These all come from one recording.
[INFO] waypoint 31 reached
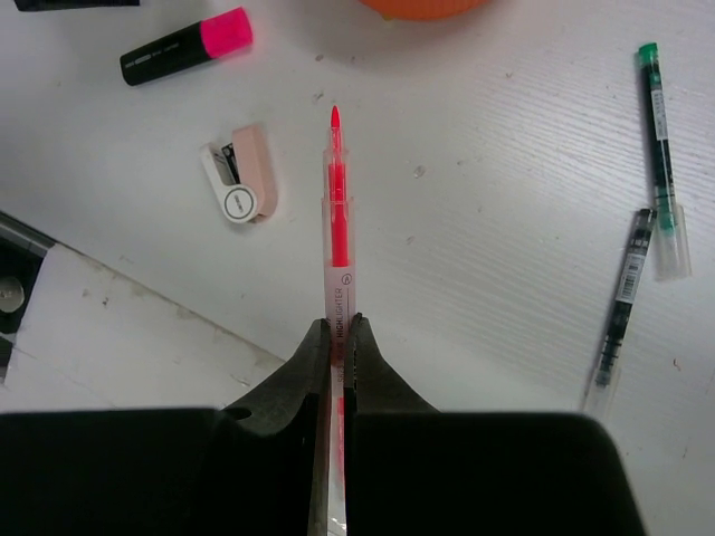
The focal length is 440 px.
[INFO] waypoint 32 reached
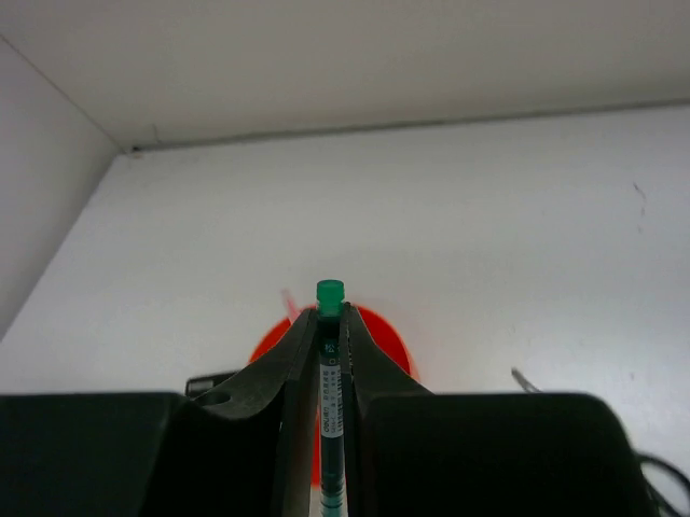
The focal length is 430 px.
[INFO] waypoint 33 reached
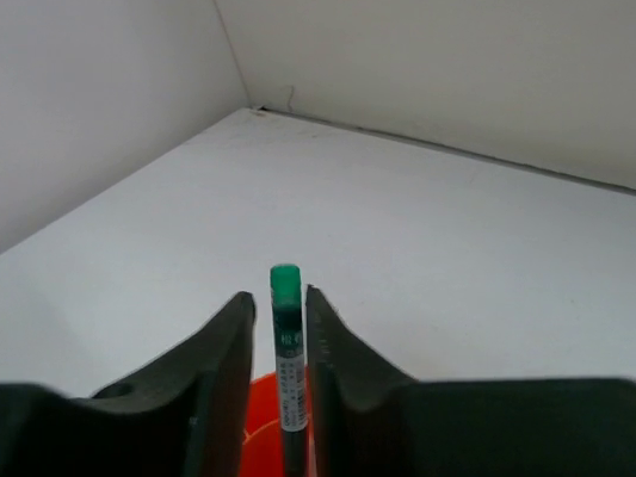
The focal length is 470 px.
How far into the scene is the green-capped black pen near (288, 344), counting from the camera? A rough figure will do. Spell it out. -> five inches
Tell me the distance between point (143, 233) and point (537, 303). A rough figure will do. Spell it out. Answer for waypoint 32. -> twenty-two inches
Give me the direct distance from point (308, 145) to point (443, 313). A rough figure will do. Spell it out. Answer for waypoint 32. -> fourteen inches
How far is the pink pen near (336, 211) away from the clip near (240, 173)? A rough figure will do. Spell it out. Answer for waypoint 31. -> eight inches
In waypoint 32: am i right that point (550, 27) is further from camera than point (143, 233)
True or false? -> false
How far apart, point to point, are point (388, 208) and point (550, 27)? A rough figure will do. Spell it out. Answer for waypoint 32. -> eleven inches
